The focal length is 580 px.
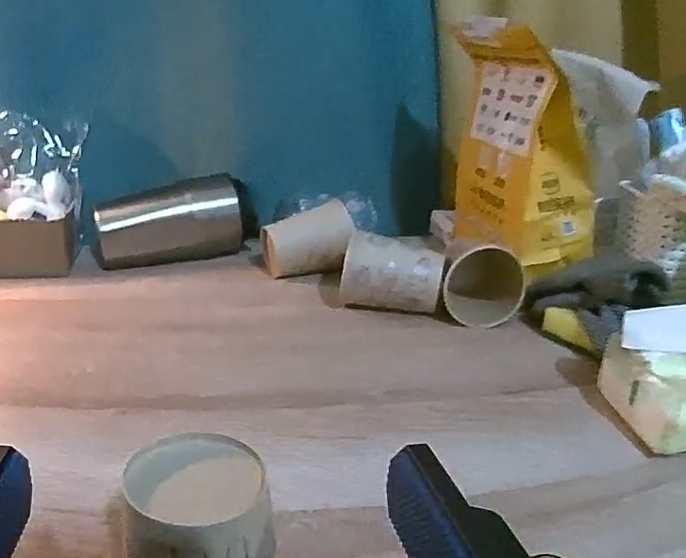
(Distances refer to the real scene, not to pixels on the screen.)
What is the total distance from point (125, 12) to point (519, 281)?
494 mm

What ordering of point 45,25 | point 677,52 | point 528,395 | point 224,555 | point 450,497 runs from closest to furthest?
point 450,497 → point 224,555 → point 528,395 → point 45,25 → point 677,52

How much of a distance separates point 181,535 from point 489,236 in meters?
0.461

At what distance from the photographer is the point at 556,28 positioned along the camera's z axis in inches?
24.96

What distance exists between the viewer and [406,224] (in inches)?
28.93

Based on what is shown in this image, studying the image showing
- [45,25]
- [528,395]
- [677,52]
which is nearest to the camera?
[528,395]

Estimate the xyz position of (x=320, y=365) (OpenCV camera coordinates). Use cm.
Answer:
(-1.6, 6.4, 43.2)

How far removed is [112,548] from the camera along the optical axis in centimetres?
24.8

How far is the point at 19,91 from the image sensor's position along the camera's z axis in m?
0.570

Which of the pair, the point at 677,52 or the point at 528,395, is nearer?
the point at 528,395

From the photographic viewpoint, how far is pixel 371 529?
0.921ft

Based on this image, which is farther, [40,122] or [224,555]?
[40,122]

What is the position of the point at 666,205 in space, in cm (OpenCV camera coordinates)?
(29.2, -6.5, 45.8)

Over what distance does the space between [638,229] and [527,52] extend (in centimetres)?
19.1

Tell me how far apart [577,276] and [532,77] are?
0.182 metres

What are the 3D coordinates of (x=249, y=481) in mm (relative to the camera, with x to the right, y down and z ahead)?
(-32, 73, 199)

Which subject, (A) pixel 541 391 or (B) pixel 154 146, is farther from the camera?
(B) pixel 154 146

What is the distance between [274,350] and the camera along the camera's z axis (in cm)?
44.8

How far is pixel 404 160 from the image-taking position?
2.323 feet

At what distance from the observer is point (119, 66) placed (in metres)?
0.593

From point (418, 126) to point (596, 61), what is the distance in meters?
0.241

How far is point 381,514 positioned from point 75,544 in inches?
6.27

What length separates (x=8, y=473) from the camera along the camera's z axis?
94 mm
